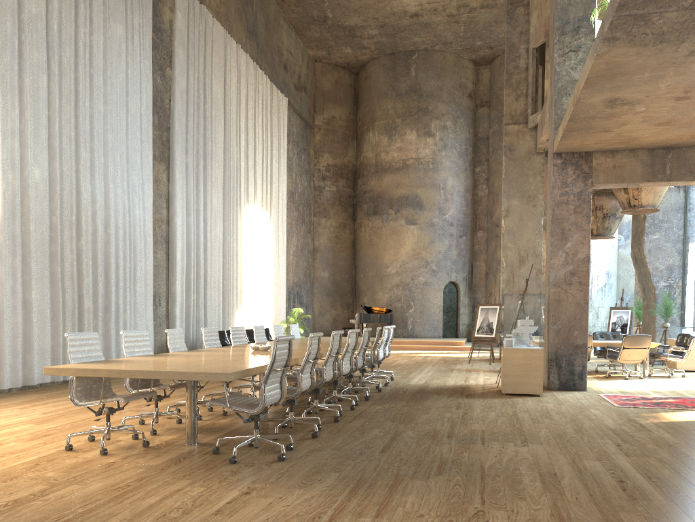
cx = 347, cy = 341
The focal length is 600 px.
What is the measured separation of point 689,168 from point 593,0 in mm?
3076

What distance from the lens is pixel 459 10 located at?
2023 centimetres

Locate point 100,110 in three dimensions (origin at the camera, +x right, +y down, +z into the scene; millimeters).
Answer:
(-4447, -4152, 10722)

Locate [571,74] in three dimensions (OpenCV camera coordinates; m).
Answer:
(3.60, -4.28, 9.56)

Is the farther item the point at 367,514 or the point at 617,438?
the point at 617,438

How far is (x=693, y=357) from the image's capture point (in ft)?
43.8

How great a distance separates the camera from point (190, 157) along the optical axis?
548 inches

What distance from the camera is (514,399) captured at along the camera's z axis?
869 centimetres

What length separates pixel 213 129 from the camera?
15.1 metres

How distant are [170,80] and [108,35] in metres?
2.50

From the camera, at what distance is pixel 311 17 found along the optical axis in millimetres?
20772

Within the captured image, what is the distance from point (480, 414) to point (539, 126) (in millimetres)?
11039

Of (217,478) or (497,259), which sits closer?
(217,478)

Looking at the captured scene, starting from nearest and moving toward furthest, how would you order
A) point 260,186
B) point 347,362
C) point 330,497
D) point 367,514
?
point 367,514, point 330,497, point 347,362, point 260,186

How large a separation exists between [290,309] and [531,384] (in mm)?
13868

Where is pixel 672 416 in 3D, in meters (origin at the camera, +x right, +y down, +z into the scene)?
(3.98, 0.91, 7.29)

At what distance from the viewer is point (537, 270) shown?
16.4m

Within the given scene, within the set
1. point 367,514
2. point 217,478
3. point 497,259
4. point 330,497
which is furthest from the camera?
point 497,259

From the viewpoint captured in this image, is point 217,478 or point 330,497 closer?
point 330,497

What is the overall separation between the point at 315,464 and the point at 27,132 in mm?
7430

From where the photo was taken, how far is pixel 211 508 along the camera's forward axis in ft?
12.0

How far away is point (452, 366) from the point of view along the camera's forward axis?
47.6ft

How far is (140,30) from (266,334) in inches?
315
